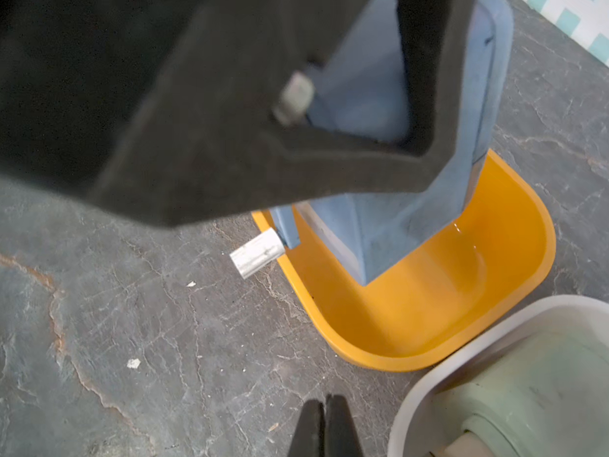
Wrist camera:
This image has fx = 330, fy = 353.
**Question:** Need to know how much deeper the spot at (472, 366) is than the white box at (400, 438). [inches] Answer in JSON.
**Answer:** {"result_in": 0.9}

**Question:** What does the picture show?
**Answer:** A dark gripper is near a blue object above a yellow-orange container, with a white container holding a pale green object beside it on a cracked grey surface.

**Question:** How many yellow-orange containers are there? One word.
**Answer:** One

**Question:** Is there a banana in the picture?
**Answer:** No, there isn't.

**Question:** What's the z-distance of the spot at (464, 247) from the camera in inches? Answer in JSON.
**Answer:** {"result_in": 10.0}

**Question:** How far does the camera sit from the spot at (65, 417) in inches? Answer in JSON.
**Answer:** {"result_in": 8.2}

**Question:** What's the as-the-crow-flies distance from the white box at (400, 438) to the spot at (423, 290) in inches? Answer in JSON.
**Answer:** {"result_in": 4.5}

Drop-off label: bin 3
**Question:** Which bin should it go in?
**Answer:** It should go in bin 3.

